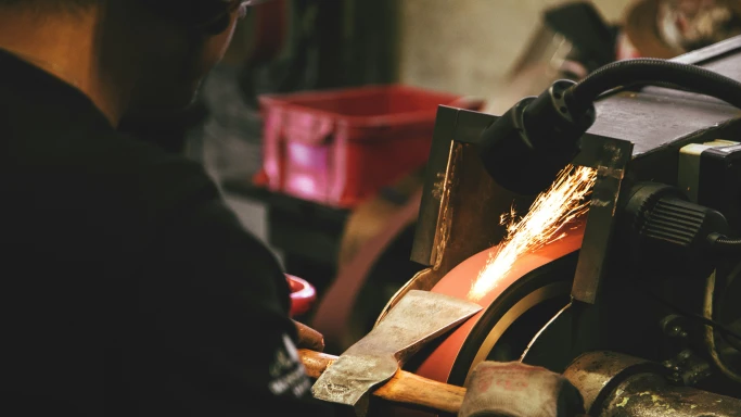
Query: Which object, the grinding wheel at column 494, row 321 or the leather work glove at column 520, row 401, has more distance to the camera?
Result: The grinding wheel
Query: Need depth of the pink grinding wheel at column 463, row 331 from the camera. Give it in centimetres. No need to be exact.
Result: 141 centimetres
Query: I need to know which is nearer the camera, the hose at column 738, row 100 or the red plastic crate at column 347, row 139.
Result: The hose
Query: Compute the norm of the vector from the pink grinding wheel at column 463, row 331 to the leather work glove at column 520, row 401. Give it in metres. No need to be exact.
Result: 0.18 metres
